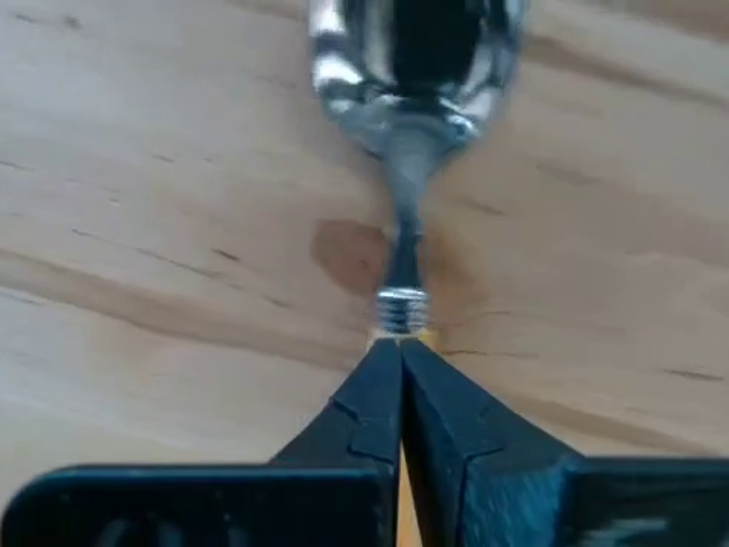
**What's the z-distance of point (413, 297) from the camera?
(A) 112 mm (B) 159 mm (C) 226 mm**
(A)

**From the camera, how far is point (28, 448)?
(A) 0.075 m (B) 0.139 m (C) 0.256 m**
(B)

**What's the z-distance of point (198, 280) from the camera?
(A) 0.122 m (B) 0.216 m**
(A)

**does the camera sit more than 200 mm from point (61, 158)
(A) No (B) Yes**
(A)

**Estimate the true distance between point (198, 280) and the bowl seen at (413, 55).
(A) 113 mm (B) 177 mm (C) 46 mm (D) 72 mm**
(D)

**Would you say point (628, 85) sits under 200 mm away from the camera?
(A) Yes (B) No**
(A)

